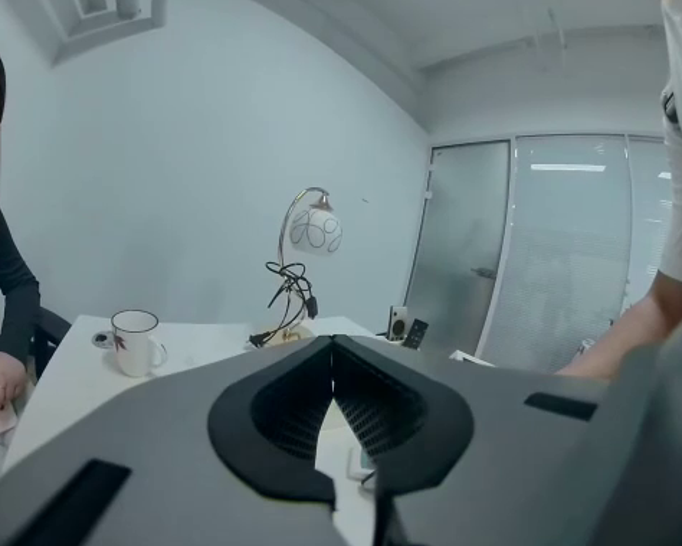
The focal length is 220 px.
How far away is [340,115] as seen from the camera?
4.536ft

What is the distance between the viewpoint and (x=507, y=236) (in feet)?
5.52

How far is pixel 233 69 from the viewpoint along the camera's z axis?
837 mm

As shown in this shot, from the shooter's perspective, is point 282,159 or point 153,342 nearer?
point 153,342

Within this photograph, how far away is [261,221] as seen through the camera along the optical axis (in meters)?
1.25

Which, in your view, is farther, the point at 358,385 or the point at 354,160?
the point at 354,160

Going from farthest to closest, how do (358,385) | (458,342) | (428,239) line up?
1. (428,239)
2. (458,342)
3. (358,385)

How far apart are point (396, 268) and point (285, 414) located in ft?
7.54

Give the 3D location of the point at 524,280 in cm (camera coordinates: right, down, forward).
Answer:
(157.3, 12.1, 159.2)

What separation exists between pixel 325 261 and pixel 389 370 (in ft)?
5.23

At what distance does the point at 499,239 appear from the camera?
1743 mm

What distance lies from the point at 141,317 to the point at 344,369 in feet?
1.26

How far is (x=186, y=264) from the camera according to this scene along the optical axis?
103.7 centimetres

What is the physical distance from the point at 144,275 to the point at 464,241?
2.53 m

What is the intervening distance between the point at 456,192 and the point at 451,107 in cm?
109.3

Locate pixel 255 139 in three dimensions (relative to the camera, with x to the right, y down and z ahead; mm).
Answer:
(-509, -779, 1070)

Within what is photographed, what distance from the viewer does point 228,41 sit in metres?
0.74

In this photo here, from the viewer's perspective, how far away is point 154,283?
95.1 centimetres

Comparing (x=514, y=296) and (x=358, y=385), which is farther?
(x=514, y=296)

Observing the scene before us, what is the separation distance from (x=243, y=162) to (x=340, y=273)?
1.10 metres

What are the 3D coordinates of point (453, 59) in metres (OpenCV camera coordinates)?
(1.483, -2.577, 1.754)

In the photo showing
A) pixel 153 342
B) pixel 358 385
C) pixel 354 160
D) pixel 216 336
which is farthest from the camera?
pixel 354 160

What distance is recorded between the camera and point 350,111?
142.7 centimetres
